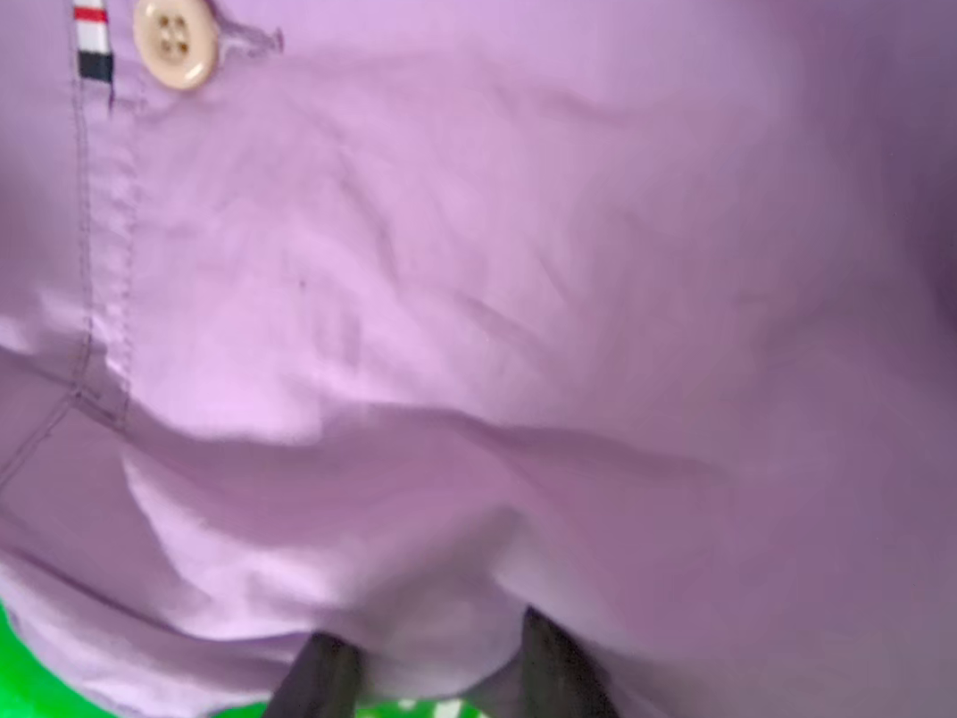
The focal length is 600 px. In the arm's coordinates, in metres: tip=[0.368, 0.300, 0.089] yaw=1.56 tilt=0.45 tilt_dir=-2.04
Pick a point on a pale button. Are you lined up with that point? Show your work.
Pale button: pixel (177, 35)
Going straight down, the gripper lands at: (446, 648)
Error right in the image ≈ -0.042 m
Error up in the image ≈ 0.086 m
Image right, in the arm's axes = (cos(yaw), sin(yaw)) = (cos(1.56), sin(1.56)) = (0.011, 1.000)
Image up, in the arm's axes = (-sin(yaw), cos(yaw)) = (-1.000, 0.011)
Move = error right * image right + error up * image up = -0.042 * (0.011, 1.000) + 0.086 * (-1.000, 0.011) = (-0.086, -0.041) m
Target = tip + move = (0.368, 0.300) + (-0.086, -0.041) = (0.282, 0.259) m
Distance to move = sqrt((-0.086)^2 + (-0.041)^2) = 0.095 m
Lined up (within 0.02 m)? 0.095 >= 0.02, so no
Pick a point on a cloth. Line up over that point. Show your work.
Cloth: pixel (718, 277)
Going straight down, the gripper lands at: (446, 648)
Error right in the image ≈ 0.032 m
Error up in the image ≈ 0.057 m
Image right, in the arm's axes = (cos(yaw), sin(yaw)) = (cos(1.56), sin(1.56)) = (0.011, 1.000)
Image up, in the arm's axes = (-sin(yaw), cos(yaw)) = (-1.000, 0.011)
Move = error right * image right + error up * image up = 0.032 * (0.011, 1.000) + 0.057 * (-1.000, 0.011) = (-0.057, 0.033) m
Target = tip + move = (0.368, 0.300) + (-0.057, 0.033) = (0.311, 0.333) m
Distance to move = sqrt((-0.057)^2 + 0.033^2) = 0.066 m
Lined up to begin with (within 0.02 m)? 0.066 >= 0.02, so no
